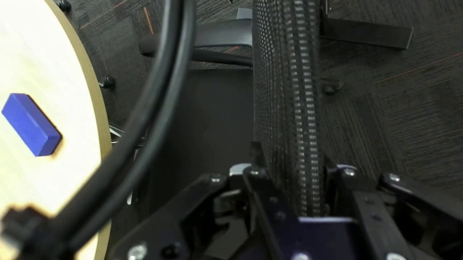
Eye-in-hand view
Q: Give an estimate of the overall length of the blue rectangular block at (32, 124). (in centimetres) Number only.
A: 13.0
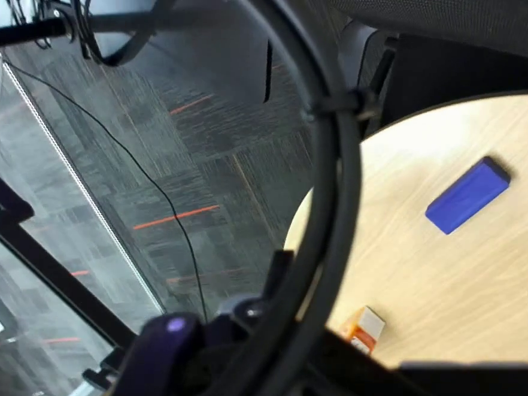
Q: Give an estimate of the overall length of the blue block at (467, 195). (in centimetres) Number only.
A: 12.6
